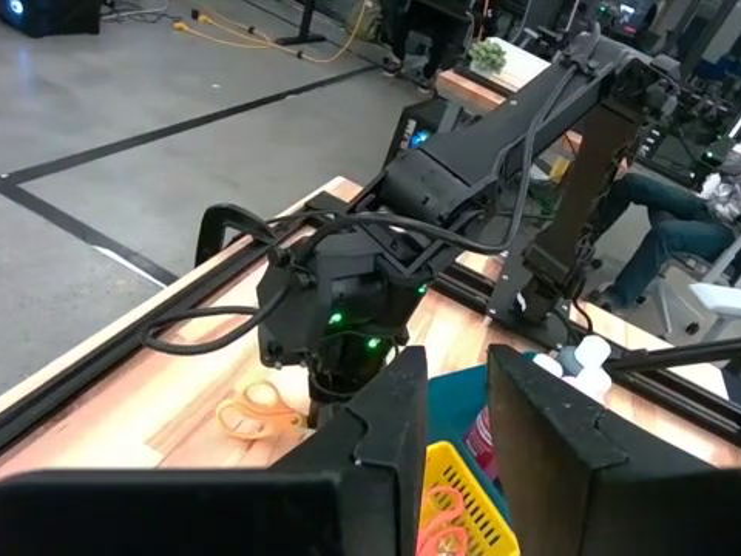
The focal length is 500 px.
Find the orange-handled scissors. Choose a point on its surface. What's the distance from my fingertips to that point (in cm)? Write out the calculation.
Where the fingertips would meet: at (463, 370), depth ≈ 11.0 cm
Orange-handled scissors: at (253, 419), depth ≈ 47.7 cm
Forward = object depth − fingertip depth = 47.7 − 11.0 = 36.7 cm
Right of the fingertips ≈ -16.6 cm
Down from the fingertips ≈ 11.1 cm
Distance = √(forward² + right² + down²) = √(36.7² + (-16.6)² + 11.1²) = 41.8 cm
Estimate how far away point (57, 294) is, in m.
1.592
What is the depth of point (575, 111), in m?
0.395
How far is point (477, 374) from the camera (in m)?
0.535
